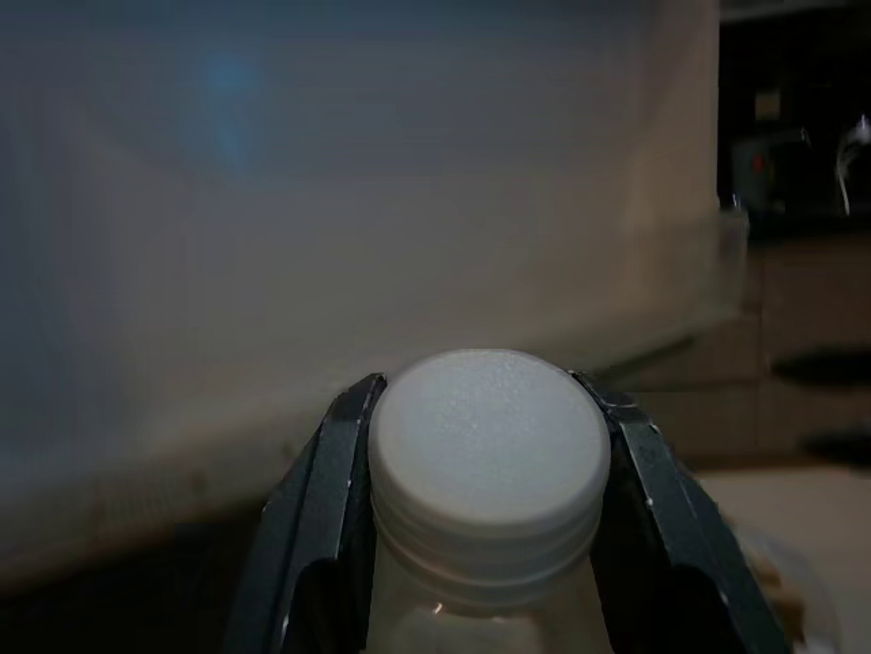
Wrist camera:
Q1. The white cap width?
A: 21 mm
B: 50 mm
C: 32 mm
A1. C

Q2. What depth would a depth sensor at the camera report for the white cap?
A: 77 mm
B: 166 mm
C: 357 mm
D: 36 mm
A2. A

